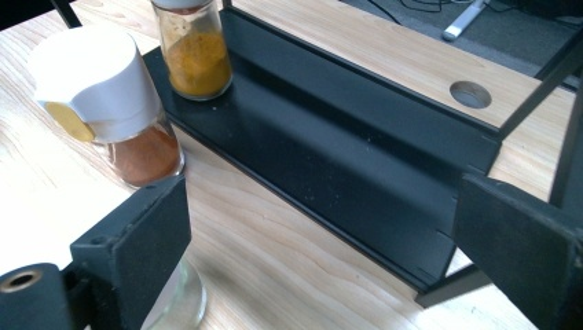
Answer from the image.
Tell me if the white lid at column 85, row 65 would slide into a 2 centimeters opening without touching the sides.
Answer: No.
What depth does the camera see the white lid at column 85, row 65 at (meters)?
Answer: Around 0.172 meters.
